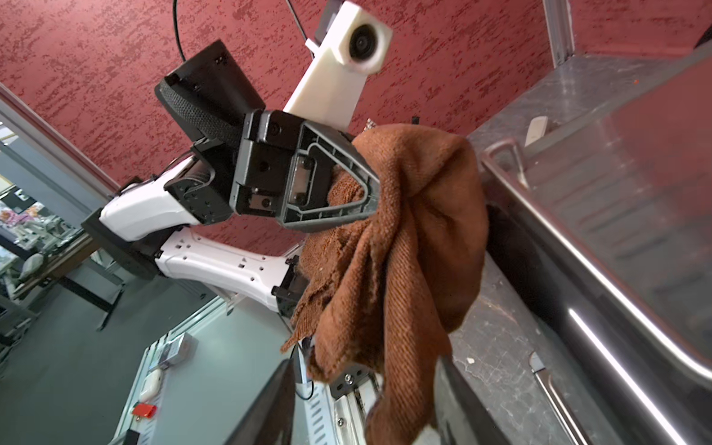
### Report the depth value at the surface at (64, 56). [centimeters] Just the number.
50.6

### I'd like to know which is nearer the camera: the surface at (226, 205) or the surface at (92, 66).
surface at (226, 205)

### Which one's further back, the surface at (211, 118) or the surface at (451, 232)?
surface at (211, 118)

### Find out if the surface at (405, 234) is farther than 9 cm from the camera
yep

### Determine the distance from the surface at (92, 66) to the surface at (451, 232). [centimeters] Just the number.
68.4

